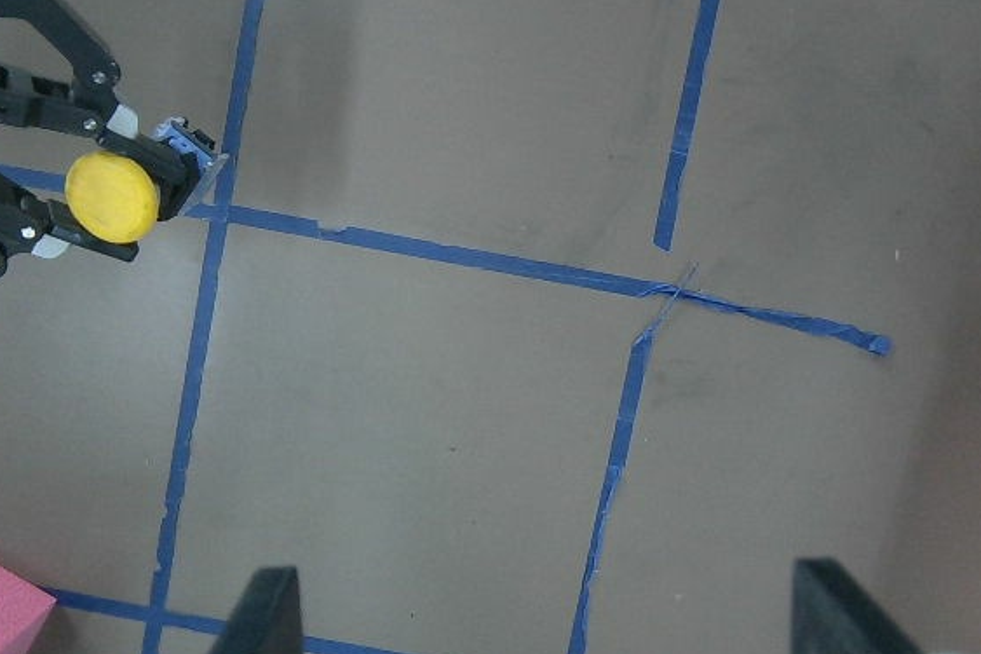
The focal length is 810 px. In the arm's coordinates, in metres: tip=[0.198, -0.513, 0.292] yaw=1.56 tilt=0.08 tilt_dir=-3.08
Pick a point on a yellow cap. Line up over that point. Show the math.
Yellow cap: at (112, 192)
Going straight down, the gripper lands at: (511, 384)
Offset right in the image ~ -0.161 m
Offset up in the image ~ 0.097 m
Image right, in the arm's axes = (cos(yaw), sin(yaw)) = (cos(1.56), sin(1.56)) = (0.011, 1.000)
Image up, in the arm's axes = (-sin(yaw), cos(yaw)) = (-1.000, 0.011)
Move = offset right * image right + offset up * image up = -0.161 * (0.011, 1.000) + 0.097 * (-1.000, 0.011) = (-0.099, -0.160) m
Target = tip + move = (0.198, -0.513) + (-0.099, -0.160) = (0.099, -0.673) m
Distance to move = sqrt((-0.099)**2 + (-0.160)**2) = 0.188 m
Lined up to begin with (within 0.02 m)? 0.188 >= 0.02, so no
